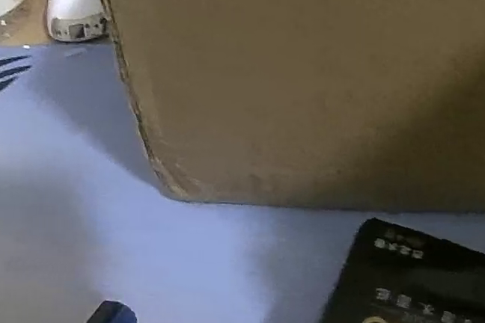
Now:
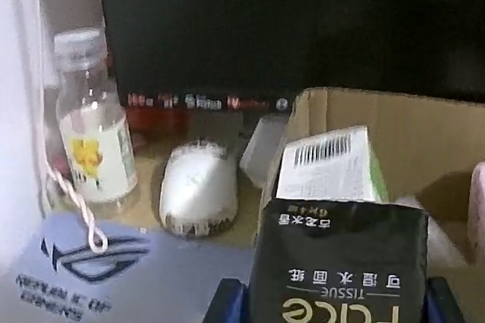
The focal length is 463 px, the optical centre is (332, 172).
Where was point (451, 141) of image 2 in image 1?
out of view
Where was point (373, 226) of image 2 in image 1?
moved
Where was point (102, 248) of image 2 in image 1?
out of view
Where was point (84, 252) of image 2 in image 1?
out of view
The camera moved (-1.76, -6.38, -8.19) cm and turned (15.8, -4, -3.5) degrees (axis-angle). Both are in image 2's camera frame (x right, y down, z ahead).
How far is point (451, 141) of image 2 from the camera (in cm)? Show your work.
Match in image 1: out of view, so can't triangulate
Estimated depth ~ 30.8 cm
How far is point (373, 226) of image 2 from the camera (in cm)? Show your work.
Match in image 1: it moved, so can't triangulate
Estimated depth ~ 12.2 cm
